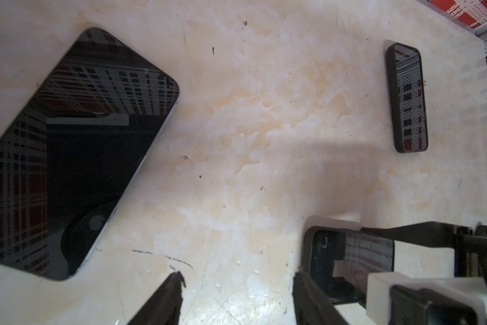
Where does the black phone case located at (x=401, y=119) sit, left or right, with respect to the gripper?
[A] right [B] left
A

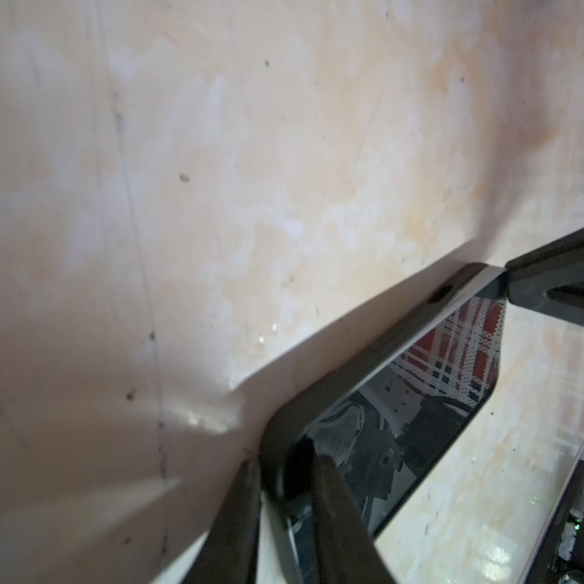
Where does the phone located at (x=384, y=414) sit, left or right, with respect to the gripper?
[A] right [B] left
A

